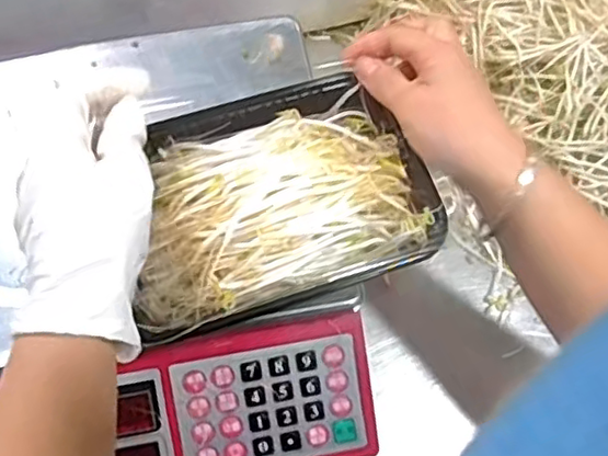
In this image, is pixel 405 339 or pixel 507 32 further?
pixel 507 32

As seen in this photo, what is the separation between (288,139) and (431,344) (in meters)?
0.237

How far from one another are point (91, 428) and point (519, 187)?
23.6 cm

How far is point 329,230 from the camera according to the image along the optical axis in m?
0.365

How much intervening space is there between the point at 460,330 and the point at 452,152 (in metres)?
0.210

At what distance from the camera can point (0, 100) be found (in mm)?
455

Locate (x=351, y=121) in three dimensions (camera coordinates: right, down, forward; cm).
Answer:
(2.8, -6.4, 40.2)

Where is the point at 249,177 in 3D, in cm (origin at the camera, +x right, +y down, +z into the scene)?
(-2.9, -2.7, 35.9)

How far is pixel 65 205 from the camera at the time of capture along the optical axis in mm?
308

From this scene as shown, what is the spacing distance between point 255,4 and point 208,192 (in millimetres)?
249

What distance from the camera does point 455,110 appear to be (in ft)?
1.168

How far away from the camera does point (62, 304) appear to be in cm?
28.7

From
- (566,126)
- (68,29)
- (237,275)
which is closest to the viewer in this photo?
(237,275)

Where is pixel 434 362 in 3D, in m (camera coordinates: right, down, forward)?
(0.101, 0.103, 0.526)

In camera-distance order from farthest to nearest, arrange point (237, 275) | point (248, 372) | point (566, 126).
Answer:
1. point (566, 126)
2. point (248, 372)
3. point (237, 275)

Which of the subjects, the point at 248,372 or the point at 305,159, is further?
the point at 248,372

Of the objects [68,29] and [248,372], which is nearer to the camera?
[248,372]

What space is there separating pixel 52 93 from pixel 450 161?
0.273 metres

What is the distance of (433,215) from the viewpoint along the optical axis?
371 mm

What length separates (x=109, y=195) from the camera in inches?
12.23

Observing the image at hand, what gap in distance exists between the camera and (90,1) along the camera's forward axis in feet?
1.620

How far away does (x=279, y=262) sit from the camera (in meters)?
0.359

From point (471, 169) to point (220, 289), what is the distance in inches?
5.72
